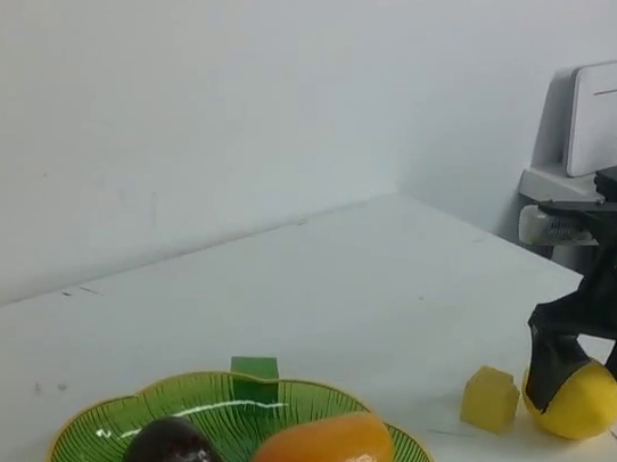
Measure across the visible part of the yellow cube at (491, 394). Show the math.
Actual span ≈ 4.8 cm
Edges: (482, 428), (498, 370)
Span in pixels = √((498 - 482)² + (428 - 370)²) = 60 px
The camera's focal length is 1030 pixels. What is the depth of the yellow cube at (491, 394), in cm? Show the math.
Distance = focal length × actual span / span in pixels = 1030 × 4.8 / 60 = 82.4 cm
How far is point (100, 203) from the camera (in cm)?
89.8
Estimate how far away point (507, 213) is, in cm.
142.9
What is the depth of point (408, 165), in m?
1.206
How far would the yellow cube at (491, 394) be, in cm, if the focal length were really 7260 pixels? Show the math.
Distance = focal length × actual span / span in pixels = 7260 × 4.8 / 60 = 580.8 cm
